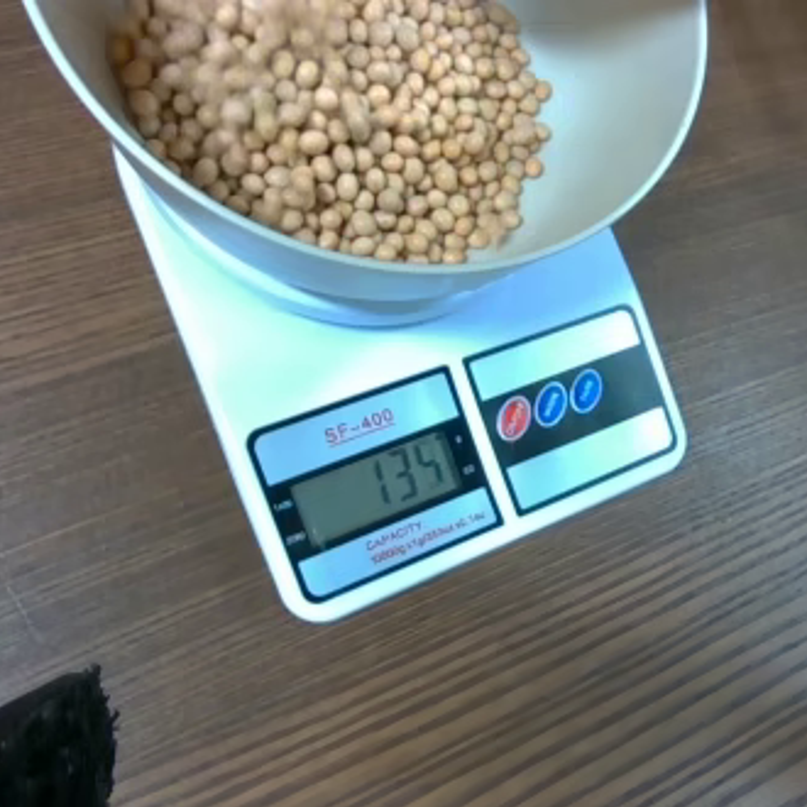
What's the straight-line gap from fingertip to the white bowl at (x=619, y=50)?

roughly 21.3 centimeters

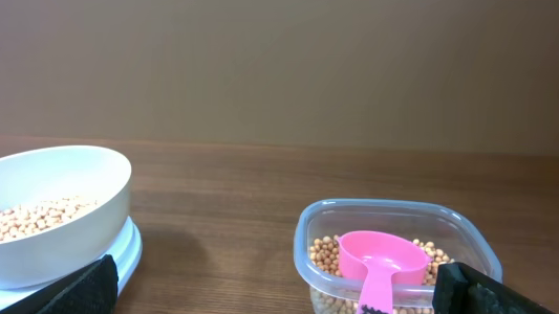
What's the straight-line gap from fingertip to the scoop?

roughly 24.6 centimeters

